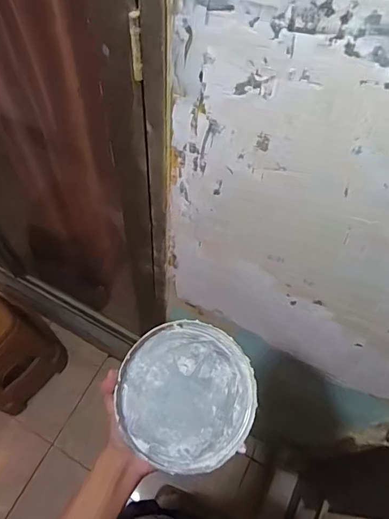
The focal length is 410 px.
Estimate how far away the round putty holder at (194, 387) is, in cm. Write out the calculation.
Edge pixels: (185, 319), (185, 475)
Real span ≈ 17.0 cm
Apparent span = 475 − 319 = 156 px
Depth = focal length × real span / apparent span = 410 × 17.0 / 156 = 44.7 cm
